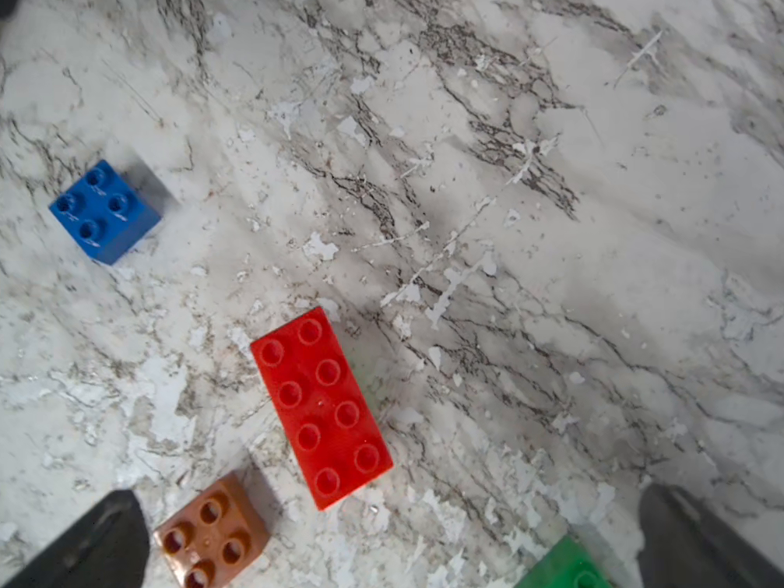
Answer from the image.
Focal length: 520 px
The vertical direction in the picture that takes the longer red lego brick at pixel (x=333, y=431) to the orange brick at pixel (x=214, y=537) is down.
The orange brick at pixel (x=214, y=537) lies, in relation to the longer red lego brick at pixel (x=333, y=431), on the left side of it in the image.
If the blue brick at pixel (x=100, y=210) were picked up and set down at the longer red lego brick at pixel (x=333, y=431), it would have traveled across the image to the right.
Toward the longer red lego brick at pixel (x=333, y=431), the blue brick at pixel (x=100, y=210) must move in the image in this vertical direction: down.
